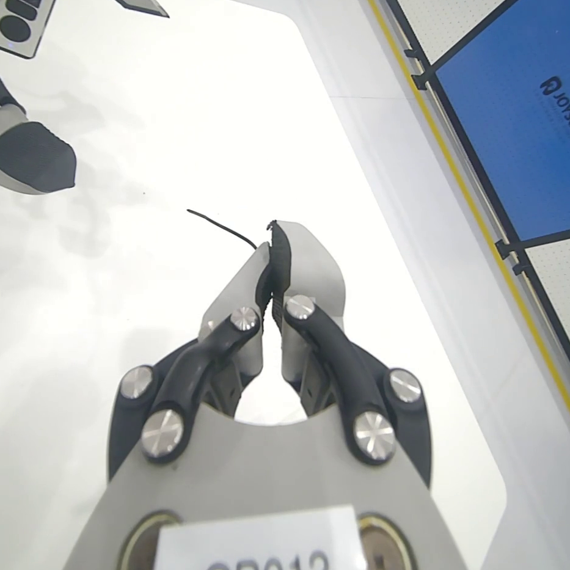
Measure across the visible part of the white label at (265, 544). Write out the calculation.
Physical span: about 3.3 cm
Edges: (157, 544), (360, 544)
Span in the image = 360 - 157 = 203 px
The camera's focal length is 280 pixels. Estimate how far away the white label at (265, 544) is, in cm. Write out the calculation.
Distance from the camera = focal length * physical span / span in the image = 280 * 3.3 / 203 = 4.6 cm
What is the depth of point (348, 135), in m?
1.641
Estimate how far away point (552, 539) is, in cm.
145.3
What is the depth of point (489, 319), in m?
1.721
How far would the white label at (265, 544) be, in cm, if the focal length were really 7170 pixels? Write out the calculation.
Distance from the camera = focal length * physical span / span in the image = 7170 * 3.3 / 203 = 116.6 cm
